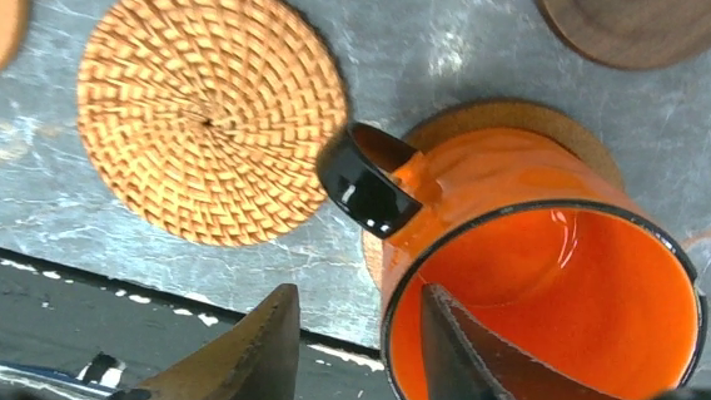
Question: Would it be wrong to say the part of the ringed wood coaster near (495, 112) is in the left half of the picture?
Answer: yes

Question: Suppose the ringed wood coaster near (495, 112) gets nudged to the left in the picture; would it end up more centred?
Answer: yes

